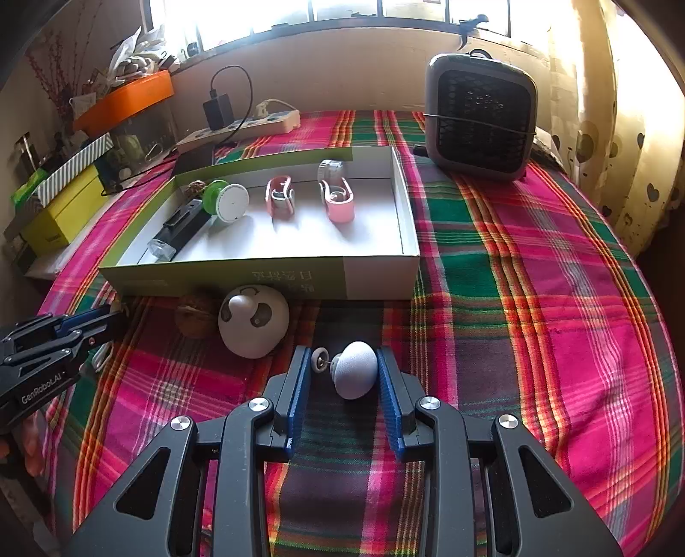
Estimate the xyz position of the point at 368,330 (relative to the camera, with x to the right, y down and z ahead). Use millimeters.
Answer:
(15, 23, 139)

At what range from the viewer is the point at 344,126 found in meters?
0.377

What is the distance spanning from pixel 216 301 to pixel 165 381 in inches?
2.39

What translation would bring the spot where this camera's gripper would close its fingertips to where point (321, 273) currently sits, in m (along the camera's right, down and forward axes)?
(-0.011, -0.044, 0.005)

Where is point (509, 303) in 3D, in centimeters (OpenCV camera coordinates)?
(10.5, 1.0, 14.0)

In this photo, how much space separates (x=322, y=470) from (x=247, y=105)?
66.4 centimetres

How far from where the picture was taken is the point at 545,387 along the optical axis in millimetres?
103

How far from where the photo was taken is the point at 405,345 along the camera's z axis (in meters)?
0.132

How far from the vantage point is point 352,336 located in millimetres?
137

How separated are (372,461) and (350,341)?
0.204 feet

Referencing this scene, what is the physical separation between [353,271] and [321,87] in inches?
20.61

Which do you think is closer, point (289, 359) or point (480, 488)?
point (480, 488)

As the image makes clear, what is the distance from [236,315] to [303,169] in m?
0.167

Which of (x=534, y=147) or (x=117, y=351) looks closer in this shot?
(x=117, y=351)

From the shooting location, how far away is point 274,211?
0.212 meters

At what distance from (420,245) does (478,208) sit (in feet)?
0.263

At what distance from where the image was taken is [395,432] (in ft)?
0.238

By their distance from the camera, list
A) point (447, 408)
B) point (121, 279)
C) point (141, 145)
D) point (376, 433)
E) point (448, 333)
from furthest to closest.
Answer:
point (141, 145)
point (121, 279)
point (448, 333)
point (376, 433)
point (447, 408)

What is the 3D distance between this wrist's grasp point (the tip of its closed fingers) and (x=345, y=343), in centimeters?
1.0

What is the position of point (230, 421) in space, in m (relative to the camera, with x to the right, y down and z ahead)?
(-0.034, 0.041, 0.068)

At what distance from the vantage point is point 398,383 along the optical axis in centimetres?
9.0

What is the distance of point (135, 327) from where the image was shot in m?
0.153

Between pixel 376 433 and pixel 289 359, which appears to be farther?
pixel 289 359

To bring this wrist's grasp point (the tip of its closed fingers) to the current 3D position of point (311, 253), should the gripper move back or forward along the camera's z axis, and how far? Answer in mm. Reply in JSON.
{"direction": "forward", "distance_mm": 51}

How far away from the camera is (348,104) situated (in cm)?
46.8

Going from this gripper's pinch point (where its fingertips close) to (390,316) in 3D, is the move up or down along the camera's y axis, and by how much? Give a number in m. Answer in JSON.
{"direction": "up", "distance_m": 0.020}

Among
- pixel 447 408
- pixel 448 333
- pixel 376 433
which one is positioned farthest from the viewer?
pixel 448 333
